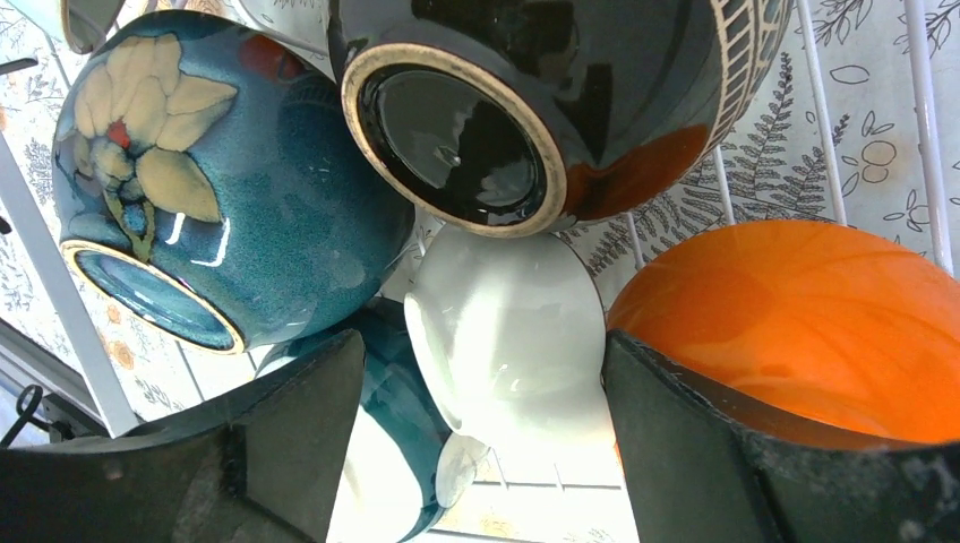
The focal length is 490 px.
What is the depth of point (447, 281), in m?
0.143
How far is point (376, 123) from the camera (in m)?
0.110
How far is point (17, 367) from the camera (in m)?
0.546
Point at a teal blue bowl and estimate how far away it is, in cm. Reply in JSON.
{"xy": [238, 223], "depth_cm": 13.7}
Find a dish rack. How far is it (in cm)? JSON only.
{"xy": [88, 344], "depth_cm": 19.9}
